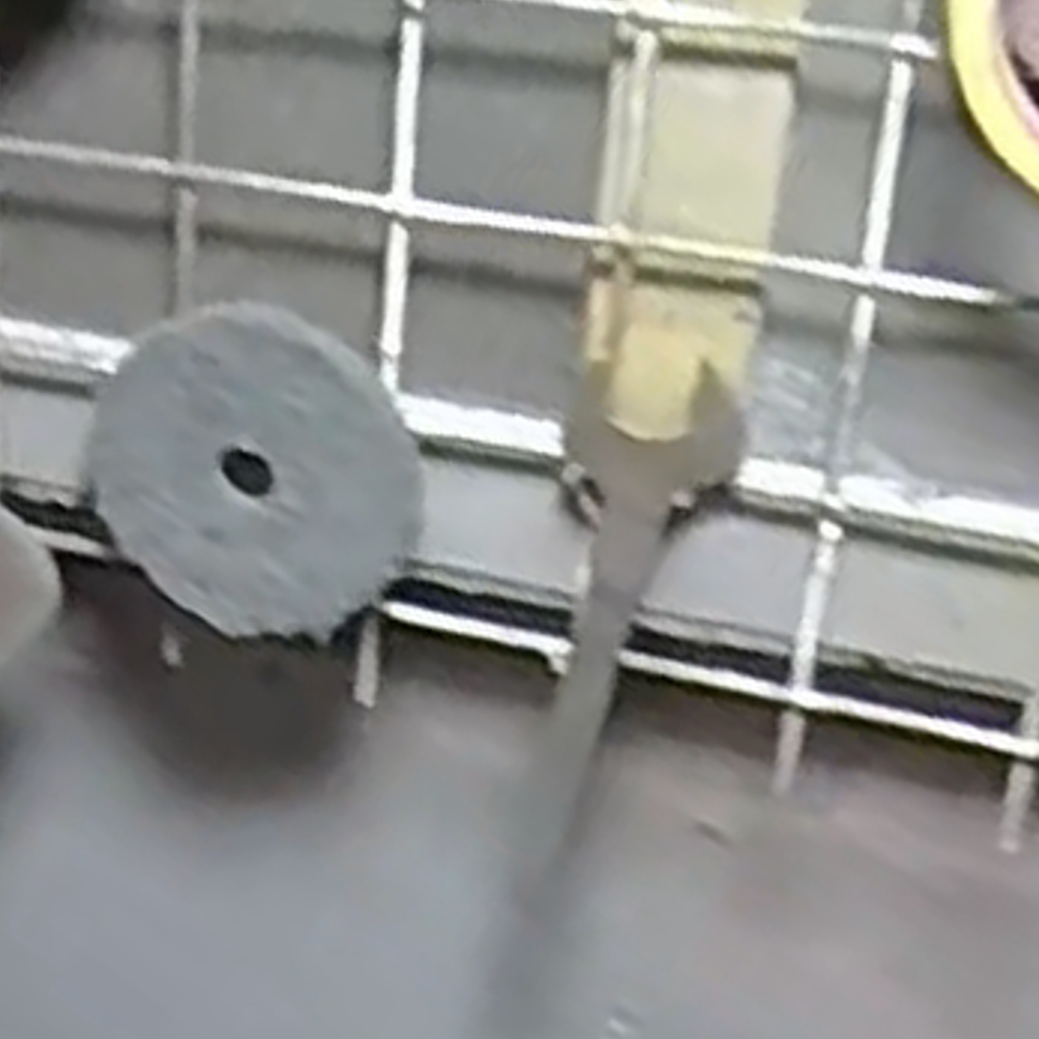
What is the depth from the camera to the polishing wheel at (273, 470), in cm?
57.0
